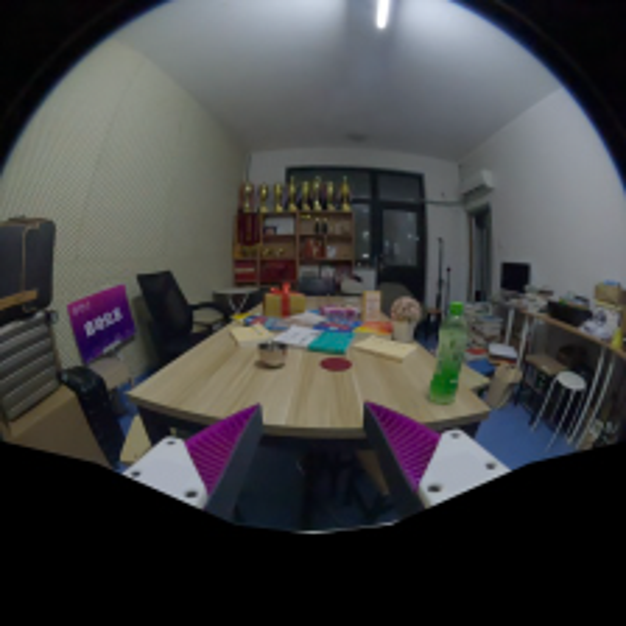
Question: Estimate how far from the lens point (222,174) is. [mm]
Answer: Depth: 2743mm.

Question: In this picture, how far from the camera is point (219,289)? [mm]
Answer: Close to 3186mm.

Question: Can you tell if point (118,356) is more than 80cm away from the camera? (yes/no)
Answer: Yes.

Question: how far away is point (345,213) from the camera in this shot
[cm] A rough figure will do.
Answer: 342cm from the camera.

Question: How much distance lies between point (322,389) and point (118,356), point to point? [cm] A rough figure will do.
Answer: About 176cm.

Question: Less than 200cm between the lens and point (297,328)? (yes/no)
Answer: Yes.

